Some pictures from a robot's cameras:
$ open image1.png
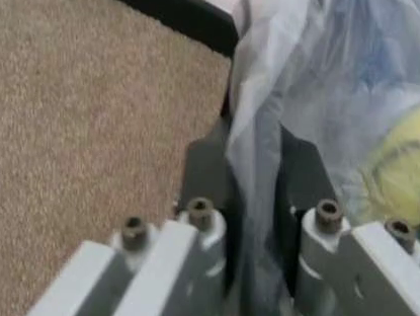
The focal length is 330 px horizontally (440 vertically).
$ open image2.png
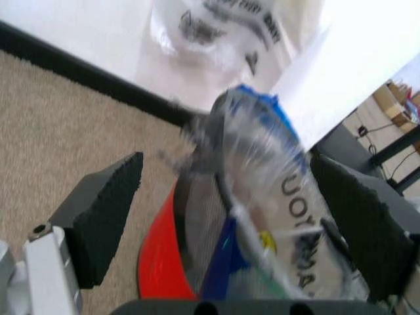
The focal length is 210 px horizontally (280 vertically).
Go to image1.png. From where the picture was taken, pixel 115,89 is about 0.369m away.
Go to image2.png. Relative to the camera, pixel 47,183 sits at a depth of 0.361m.
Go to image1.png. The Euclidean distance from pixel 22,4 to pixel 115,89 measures 0.123m.
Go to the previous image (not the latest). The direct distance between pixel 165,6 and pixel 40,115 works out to 0.178m.
